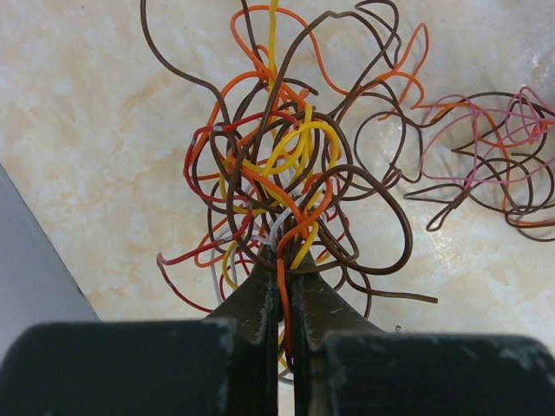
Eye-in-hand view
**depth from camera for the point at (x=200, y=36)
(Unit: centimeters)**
25.9cm

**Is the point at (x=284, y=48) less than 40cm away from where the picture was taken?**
yes

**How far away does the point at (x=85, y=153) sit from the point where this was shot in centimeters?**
29.7cm

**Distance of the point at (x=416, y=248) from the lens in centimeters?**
26.1cm

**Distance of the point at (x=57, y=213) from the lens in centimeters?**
31.4cm

